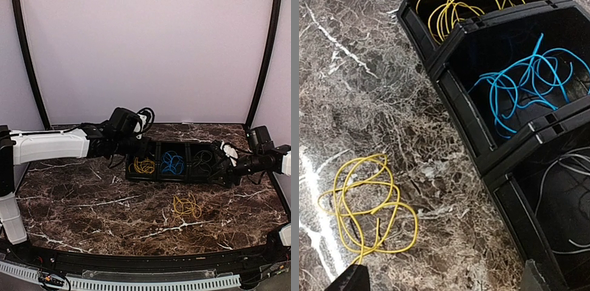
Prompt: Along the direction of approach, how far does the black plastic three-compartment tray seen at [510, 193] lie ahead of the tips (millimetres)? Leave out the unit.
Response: 101

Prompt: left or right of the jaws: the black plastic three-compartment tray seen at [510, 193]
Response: right

